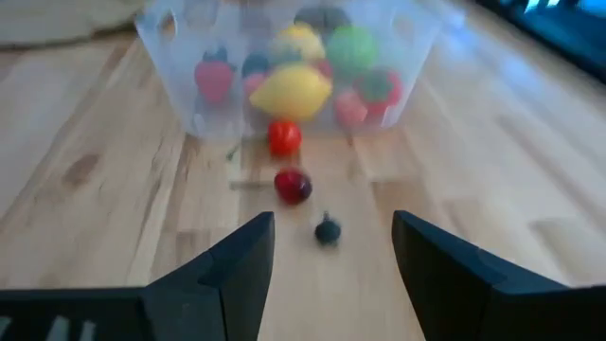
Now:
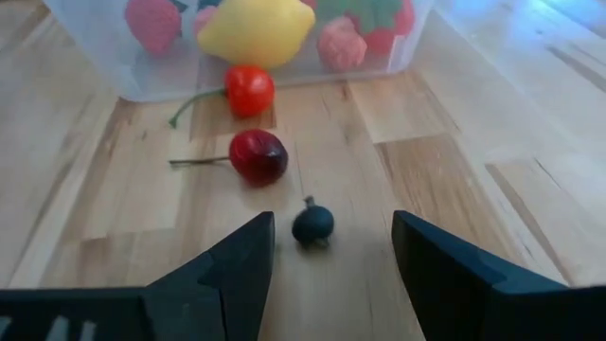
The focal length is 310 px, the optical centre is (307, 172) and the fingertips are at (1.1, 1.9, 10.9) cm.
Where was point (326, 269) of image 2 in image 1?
[335, 261]
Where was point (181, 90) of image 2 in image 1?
[233, 132]
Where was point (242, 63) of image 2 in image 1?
[280, 118]
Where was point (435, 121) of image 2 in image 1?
[411, 167]
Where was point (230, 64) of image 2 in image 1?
[271, 118]
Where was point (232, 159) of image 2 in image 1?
[276, 187]
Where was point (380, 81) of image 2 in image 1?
[375, 136]
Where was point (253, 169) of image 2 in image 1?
[290, 194]
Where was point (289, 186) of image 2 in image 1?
[311, 206]
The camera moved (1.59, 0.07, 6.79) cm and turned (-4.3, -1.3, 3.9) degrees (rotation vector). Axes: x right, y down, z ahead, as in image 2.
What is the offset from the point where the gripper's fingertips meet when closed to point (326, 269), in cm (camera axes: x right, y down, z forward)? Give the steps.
Same point in image 1: (335, 261)
Lens distortion: small
Corrected for the turn = (335, 261) rotated by (4.3, 1.3, -3.9) degrees = (347, 234)
Disparity in y = 234 - 269 = -35 px
Pixels from centre = 234 - 172 = 62 px
Depth = (focal length * move down - pixels from centre * move ahead) / disparity = (310 * 0.07 - 62 * 6.79) / (-35) = (21.7 - 420.98) / (-35) = -399.28 / (-35) = 11.4 cm
Right of the camera = (x - centre x) * depth / focal length = (326 - 307) * 11.4 / 310 = 0.7 cm
Down from the camera = (y - centre y) * depth / focal length = (269 - 172) * 11.4 / 310 = 3.6 cm
From the fingertips = (right, down, depth) - fingertips = (0.7, 3.6, 11.4) - (1.1, 1.9, 10.9) = (-0.4, 1.7, 0.5) cm
Between the fingers? maybe
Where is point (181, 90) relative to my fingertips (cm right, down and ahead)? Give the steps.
Same point in image 1: (233, 132)
Lens distortion: small
Corrected for the turn = (233, 132) rotated by (4.3, 1.3, -3.9) degrees = (236, 113)
Disparity in x = 236 - 181 = 55 px
Pixels from centre = 236 - 307 = -71 px
Depth = (focal length * move right - pixels from centre * move ahead) / disparity = (310 * 1.59 - (-71) * 6.79) / 55 = (492.9 - (-482.09)) / 55 = 974.99 / 55 = 17.7 cm
Right of the camera = (x - centre x) * depth / focal length = (181 - 307) * 17.7 / 310 = -7.2 cm
Down from the camera = (y - centre y) * depth / focal length = (90 - 172) * 17.7 / 310 = -4.7 cm
From the fingertips = (right, down, depth) - fingertips = (-7.2, -4.7, 17.7) - (1.1, 1.9, 10.9) = (-8.3, -6.6, 6.8) cm
Between the fingers? no
